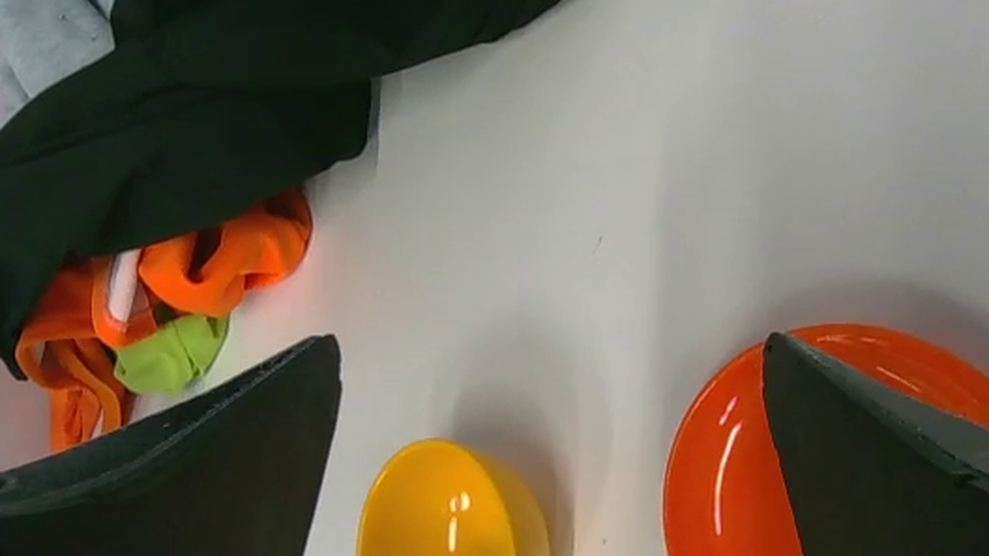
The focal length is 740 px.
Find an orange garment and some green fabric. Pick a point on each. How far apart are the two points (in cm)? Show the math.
Orange garment: at (253, 251), depth ≈ 53.6 cm
Green fabric: at (165, 362), depth ≈ 59.8 cm
Difference across the image ≈ 13.4 cm
Depth difference = 59.8 - 53.6 = 6.2 cm
Distance = √(difference across the image² + depth difference²) = √(13.4² + 6.2²) = 14.8 cm
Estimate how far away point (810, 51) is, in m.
0.331
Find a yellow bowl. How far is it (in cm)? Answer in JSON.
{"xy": [454, 555], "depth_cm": 38.5}
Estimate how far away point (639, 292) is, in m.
0.366
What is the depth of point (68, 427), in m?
0.732
